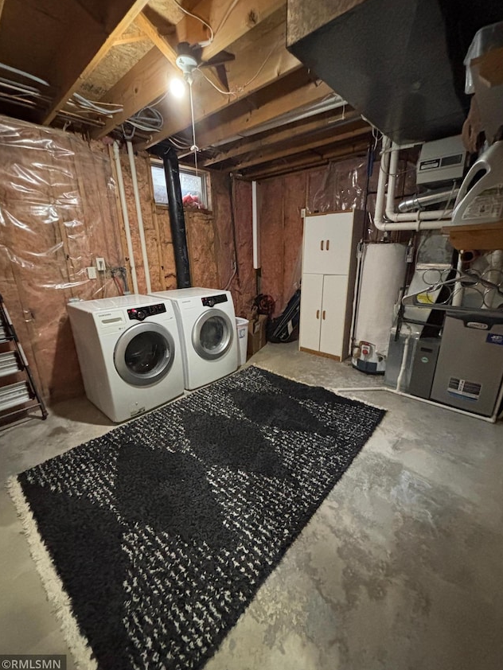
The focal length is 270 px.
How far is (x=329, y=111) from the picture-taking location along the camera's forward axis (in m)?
2.21

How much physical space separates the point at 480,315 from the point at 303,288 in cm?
178

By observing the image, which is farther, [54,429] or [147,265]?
[147,265]

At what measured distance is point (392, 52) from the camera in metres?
1.07

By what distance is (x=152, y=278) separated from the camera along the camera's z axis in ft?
10.1

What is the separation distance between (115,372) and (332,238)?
2.55 metres

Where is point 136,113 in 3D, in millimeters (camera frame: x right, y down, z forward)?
(-846, -1633, 1986)

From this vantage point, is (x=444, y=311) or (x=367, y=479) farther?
(x=444, y=311)

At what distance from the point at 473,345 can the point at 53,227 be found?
11.6ft

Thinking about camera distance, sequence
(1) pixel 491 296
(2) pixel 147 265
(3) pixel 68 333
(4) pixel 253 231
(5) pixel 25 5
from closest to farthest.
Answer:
(5) pixel 25 5 → (1) pixel 491 296 → (3) pixel 68 333 → (2) pixel 147 265 → (4) pixel 253 231

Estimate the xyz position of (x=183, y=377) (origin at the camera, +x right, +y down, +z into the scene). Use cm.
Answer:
(-64, 40, 254)

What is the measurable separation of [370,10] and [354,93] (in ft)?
1.78

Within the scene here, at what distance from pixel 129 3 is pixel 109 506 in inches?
90.0

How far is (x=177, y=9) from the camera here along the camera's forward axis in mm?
1327

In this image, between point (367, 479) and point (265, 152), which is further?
point (265, 152)

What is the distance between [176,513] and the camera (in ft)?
4.57

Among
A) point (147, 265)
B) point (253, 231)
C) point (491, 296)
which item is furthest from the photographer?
point (253, 231)

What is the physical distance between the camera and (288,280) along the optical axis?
163 inches

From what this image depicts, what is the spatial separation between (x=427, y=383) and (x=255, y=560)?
198cm

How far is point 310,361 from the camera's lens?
10.8ft

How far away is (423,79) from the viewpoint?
1270 millimetres

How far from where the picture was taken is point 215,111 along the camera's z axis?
1.91 metres

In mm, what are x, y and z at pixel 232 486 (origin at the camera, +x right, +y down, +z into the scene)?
(-111, 863, 1547)
